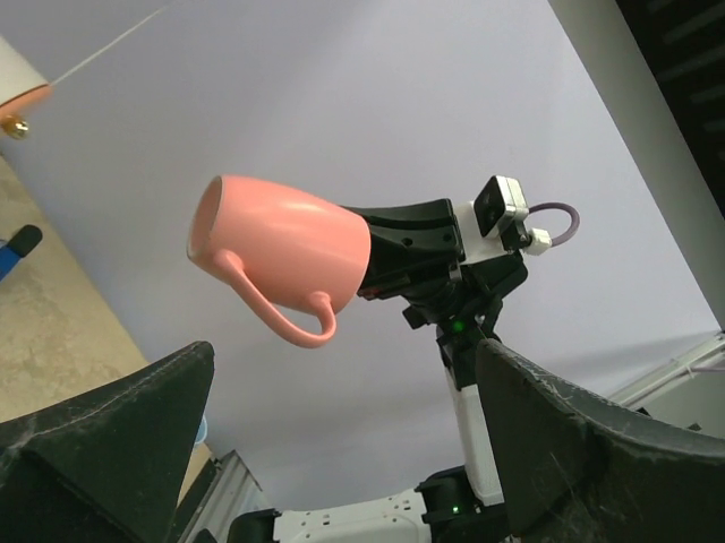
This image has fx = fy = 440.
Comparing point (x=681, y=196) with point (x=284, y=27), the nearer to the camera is point (x=284, y=27).
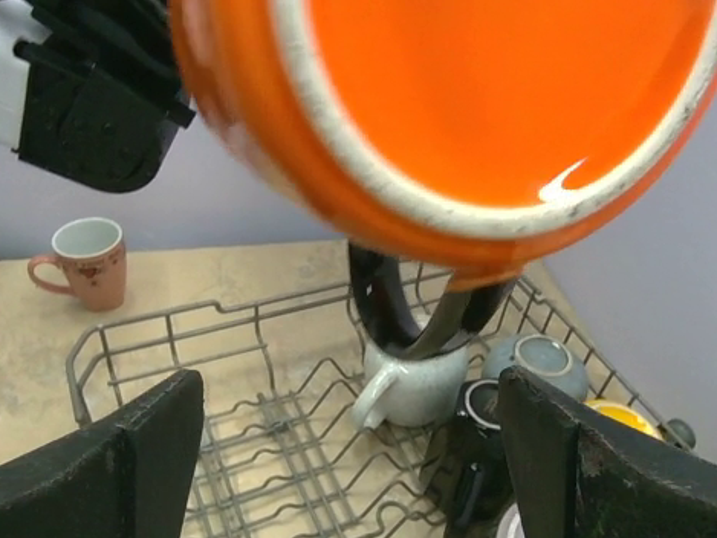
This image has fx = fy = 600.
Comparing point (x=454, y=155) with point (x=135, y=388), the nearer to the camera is point (x=454, y=155).
